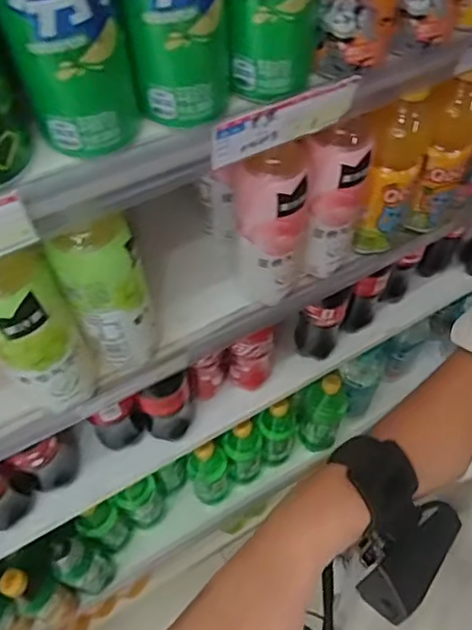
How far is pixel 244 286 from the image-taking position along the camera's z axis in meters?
0.595

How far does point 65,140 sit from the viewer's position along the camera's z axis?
33.0 centimetres

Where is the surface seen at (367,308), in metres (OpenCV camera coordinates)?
(0.199, -0.011, 0.879)

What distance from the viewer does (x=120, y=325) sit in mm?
476

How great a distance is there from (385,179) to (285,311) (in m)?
0.170

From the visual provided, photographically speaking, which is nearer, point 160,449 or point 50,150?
point 50,150

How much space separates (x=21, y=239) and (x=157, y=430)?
1.562 ft

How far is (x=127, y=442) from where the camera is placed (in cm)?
78.1

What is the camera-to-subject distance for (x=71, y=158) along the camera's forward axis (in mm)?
340

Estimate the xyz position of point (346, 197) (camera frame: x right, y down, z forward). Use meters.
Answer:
(0.094, -0.100, 0.491)

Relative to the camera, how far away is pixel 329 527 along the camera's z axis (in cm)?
30.8

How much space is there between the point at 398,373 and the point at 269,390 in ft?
1.211

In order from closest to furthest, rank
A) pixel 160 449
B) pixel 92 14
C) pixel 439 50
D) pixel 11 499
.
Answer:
pixel 92 14 → pixel 439 50 → pixel 11 499 → pixel 160 449

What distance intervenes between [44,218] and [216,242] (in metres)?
0.274

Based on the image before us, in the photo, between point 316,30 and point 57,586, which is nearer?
point 316,30

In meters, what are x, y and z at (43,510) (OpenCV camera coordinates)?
(-0.227, 0.233, 0.756)

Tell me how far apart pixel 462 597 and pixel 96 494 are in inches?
20.94

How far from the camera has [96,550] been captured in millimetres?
944

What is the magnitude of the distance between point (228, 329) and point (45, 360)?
187 mm

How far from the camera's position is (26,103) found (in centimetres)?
32.2

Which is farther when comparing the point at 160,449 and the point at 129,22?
the point at 160,449

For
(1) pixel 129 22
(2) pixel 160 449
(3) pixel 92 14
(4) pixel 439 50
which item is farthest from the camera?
(2) pixel 160 449

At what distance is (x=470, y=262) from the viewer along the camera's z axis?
0.900m
